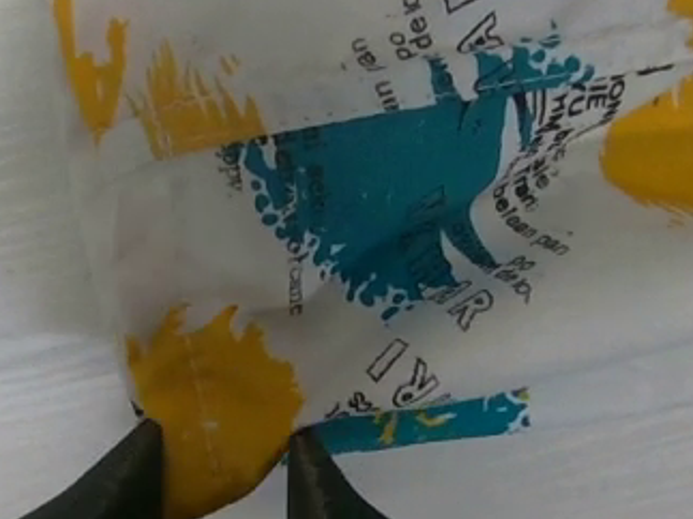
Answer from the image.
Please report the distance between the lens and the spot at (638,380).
Approx. 6.7 in
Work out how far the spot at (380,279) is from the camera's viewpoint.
Approx. 5.8 in
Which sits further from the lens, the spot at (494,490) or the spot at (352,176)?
The spot at (494,490)
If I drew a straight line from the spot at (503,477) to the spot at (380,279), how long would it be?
Approx. 2.8 in
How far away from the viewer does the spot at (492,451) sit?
Approx. 7.5 in
